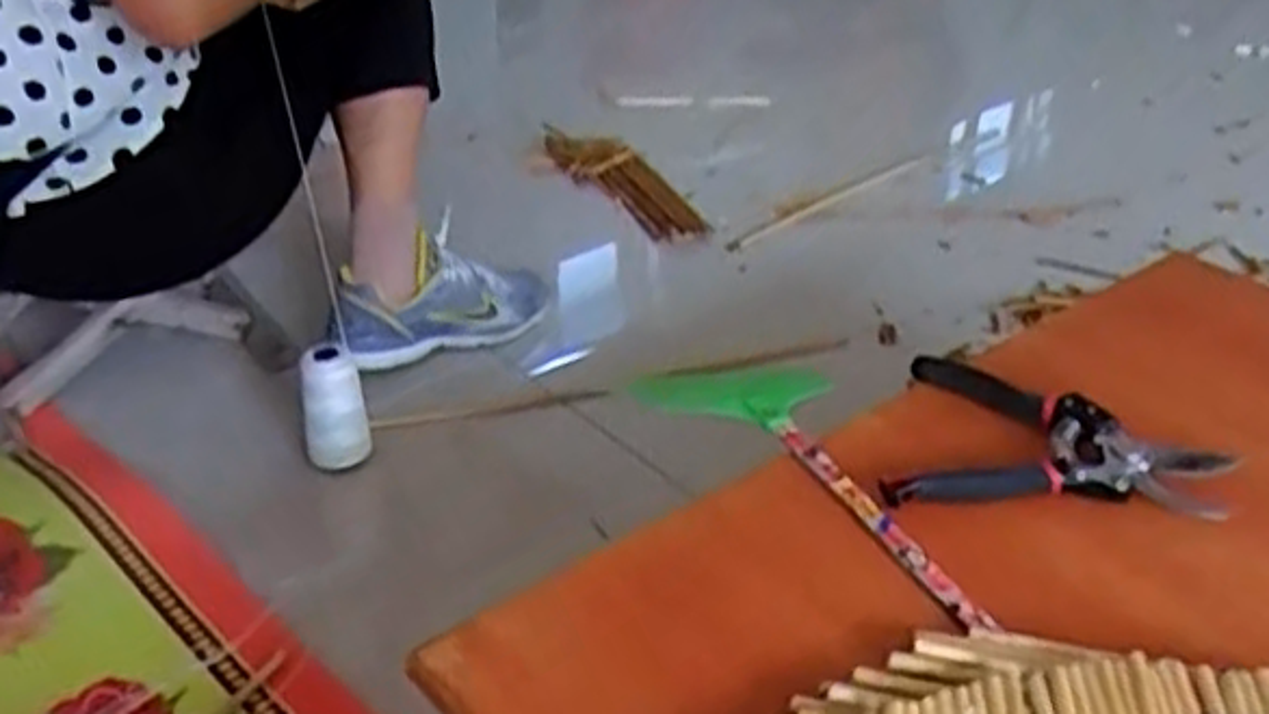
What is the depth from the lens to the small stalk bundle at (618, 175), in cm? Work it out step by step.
Opposite edges: (547, 123), (700, 236)
True span across the line of sight: about 24.0 cm
Span in pixels = sqrt((700 - 547)^2 + (236 - 123)^2) = 190 px
Focal length: about 1240 px
Depth = focal length * true span / span in pixels = 1240 * 24.0 / 190 = 156.6 cm
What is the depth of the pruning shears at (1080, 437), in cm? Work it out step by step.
Opposite edges: (881, 496), (1227, 510)
True span across the line of sight: about 20.4 cm
Span in pixels = sqrt((1227 - 881)^2 + (510 - 496)^2) = 346 px
Depth = focal length * true span / span in pixels = 1240 * 20.4 / 346 = 73.1 cm
